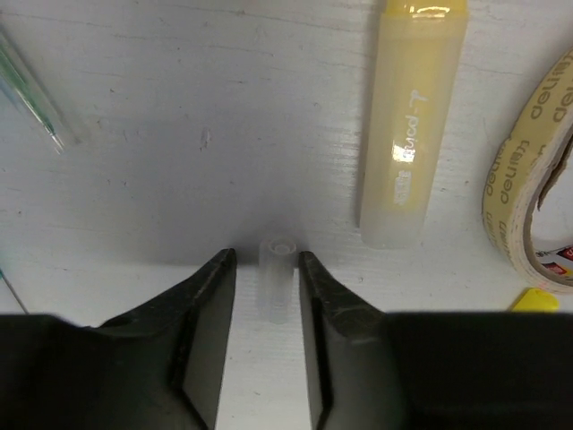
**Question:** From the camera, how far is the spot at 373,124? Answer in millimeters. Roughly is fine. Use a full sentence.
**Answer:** The estimated depth of the spot at 373,124 from the camera is 114 mm.

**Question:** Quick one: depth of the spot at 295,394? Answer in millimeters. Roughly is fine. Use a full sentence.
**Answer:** The spot at 295,394 is at a depth of 203 mm.

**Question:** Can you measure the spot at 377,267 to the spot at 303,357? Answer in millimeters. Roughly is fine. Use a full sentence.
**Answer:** The spot at 377,267 and the spot at 303,357 are 68 mm apart.

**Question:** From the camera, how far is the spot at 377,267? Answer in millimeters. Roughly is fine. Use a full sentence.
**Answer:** The distance from the camera to the spot at 377,267 is 153 mm.

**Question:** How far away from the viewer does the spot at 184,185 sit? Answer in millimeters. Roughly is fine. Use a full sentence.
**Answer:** In camera coordinates, the spot at 184,185 has a depth of 133 mm.

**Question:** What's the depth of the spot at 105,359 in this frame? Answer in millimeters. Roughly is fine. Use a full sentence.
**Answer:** The spot at 105,359 has a depth from the camera of 52 mm.

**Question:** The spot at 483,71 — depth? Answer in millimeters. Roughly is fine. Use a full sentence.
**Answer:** The photo places the spot at 483,71 at a depth of 112 mm.

